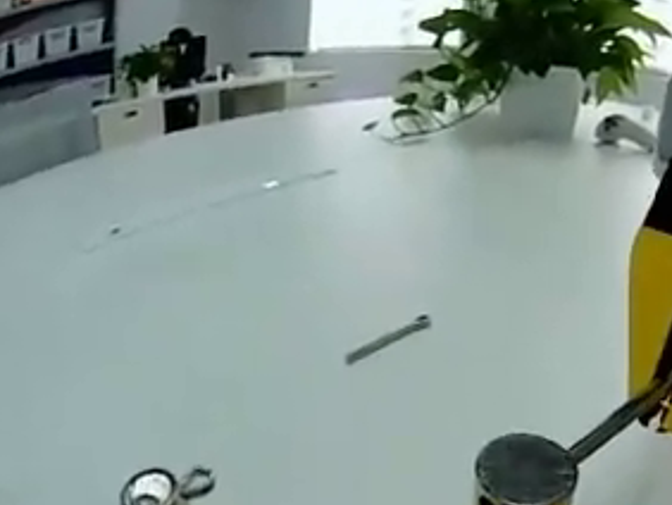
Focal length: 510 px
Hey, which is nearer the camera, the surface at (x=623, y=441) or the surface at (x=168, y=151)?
The surface at (x=623, y=441)
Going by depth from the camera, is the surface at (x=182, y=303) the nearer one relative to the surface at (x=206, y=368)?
No
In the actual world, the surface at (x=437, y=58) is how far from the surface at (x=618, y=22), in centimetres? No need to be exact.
254 centimetres
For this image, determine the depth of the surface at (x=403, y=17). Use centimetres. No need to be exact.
322 centimetres
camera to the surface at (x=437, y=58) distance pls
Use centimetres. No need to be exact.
302 centimetres
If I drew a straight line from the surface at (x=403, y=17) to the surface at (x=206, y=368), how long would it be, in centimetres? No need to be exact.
345 centimetres
